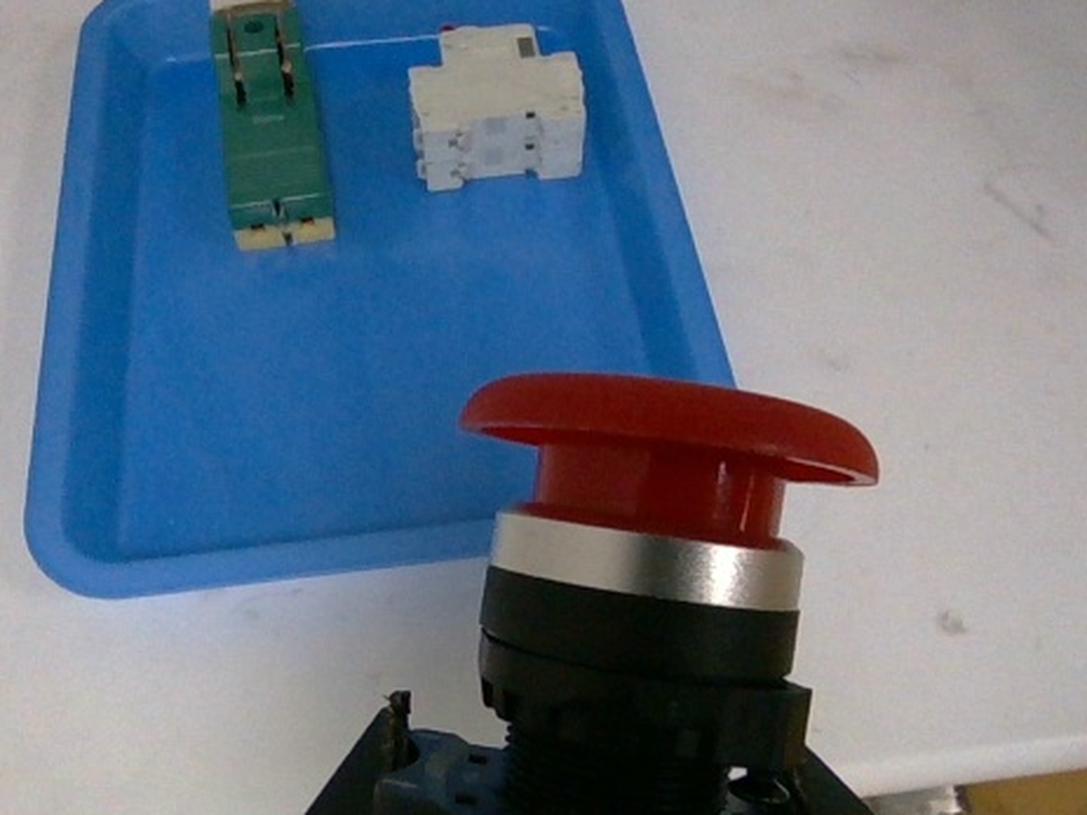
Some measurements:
Would a ruler show the white breaker at pixel <498, 113> as wider than 100 mm? -> no
Please tell me the depth of the blue tray as seen from the camera. -> 384 mm
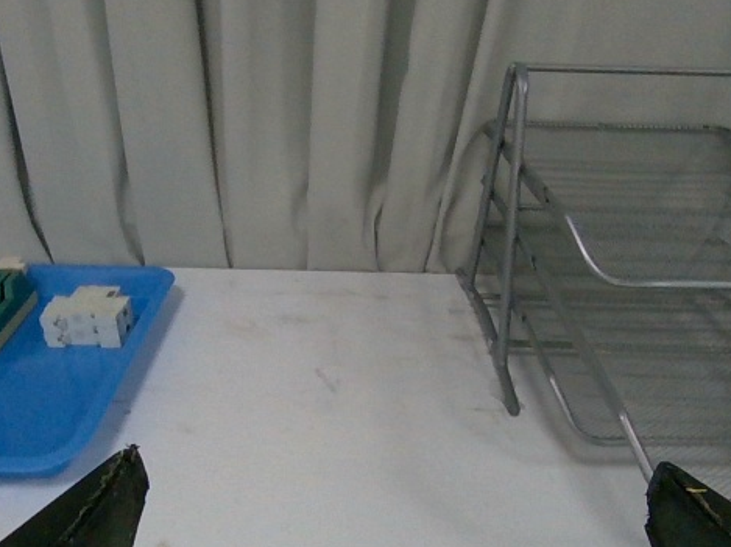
Please tell me the depth of the rack as seen from the camera. -> 712 mm
